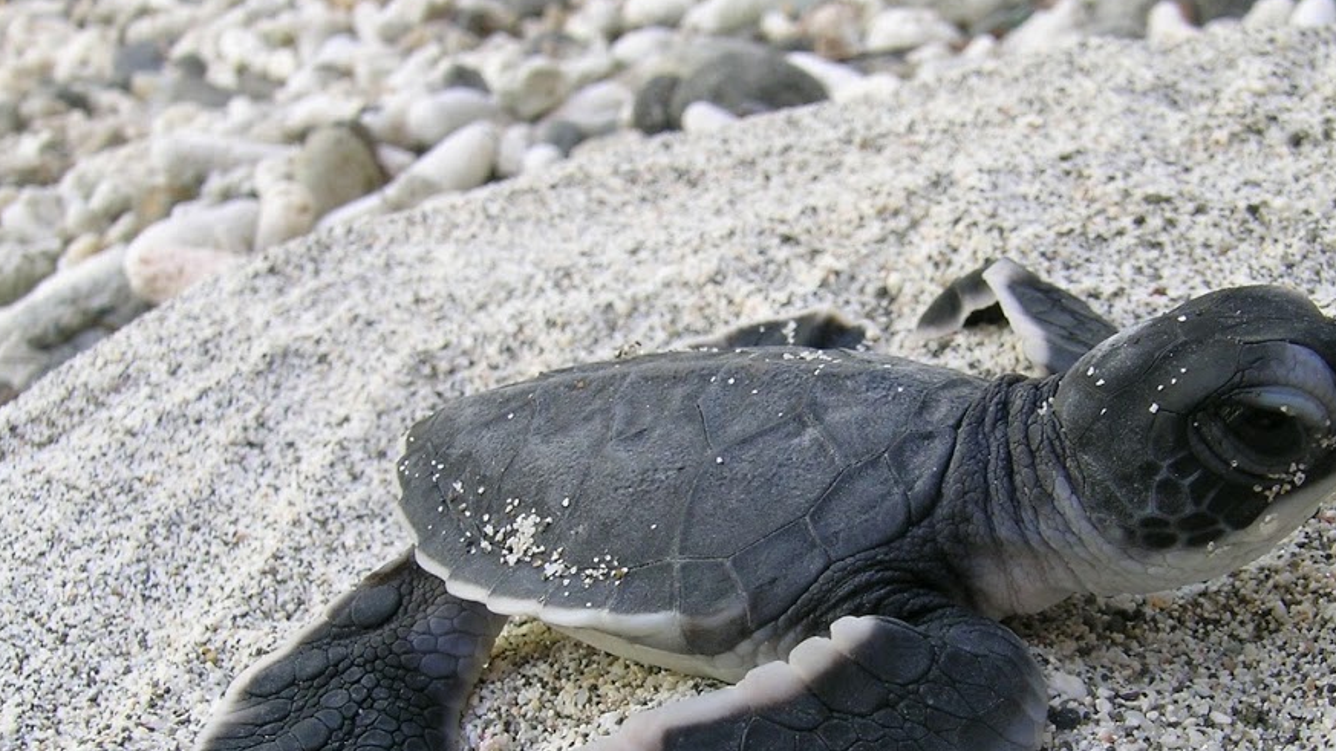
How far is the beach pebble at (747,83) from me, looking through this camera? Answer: ~28.7 cm
